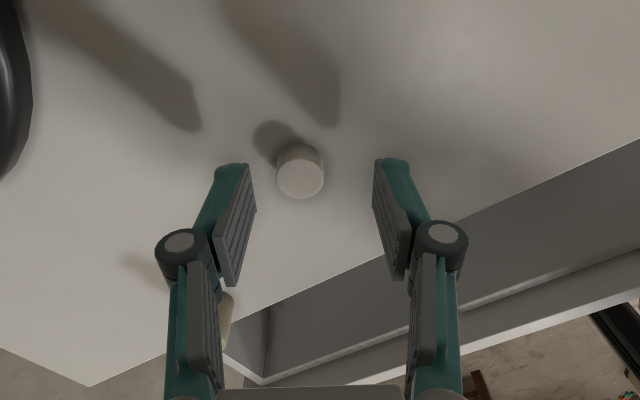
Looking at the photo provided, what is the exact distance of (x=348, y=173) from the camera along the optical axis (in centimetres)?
17.6

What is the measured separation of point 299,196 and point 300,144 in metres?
0.025

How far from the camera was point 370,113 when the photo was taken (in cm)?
15.8

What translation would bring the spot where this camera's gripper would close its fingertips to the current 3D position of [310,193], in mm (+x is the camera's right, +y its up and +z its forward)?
(-2, 4, 28)

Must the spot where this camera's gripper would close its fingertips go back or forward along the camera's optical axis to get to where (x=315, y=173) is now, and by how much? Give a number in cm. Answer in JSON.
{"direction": "forward", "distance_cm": 2.2}

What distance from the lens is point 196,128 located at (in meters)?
0.160

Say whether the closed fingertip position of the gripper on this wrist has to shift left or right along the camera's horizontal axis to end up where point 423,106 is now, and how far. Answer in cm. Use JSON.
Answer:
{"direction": "right", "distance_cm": 4.9}

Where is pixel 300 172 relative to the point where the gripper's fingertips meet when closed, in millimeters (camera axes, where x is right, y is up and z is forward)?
(-6, 14, 21)

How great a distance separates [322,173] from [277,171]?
0.020m

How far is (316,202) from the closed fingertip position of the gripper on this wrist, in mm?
50

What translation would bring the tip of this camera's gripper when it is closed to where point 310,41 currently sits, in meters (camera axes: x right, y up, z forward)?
(-0.001, 0.065, 0.003)

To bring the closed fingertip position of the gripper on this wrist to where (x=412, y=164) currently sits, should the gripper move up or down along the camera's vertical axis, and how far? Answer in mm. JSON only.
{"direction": "up", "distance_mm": 19}

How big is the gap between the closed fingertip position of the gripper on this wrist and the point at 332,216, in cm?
5.8

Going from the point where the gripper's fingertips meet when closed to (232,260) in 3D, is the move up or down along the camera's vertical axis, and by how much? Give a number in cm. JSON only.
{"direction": "down", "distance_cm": 1.9}

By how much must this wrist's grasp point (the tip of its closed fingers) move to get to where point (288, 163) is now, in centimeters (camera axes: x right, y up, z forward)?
(-1.1, 1.8, 1.8)

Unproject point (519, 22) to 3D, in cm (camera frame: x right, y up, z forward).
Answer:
(7.9, 7.0, 13.7)

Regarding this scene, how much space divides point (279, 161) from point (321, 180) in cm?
2.1

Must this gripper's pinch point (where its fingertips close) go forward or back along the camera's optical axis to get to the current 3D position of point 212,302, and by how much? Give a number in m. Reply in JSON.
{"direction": "back", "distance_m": 0.035}

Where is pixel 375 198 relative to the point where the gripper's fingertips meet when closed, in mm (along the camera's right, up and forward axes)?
(25, 2, 4)

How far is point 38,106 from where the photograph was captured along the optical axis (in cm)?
15.2
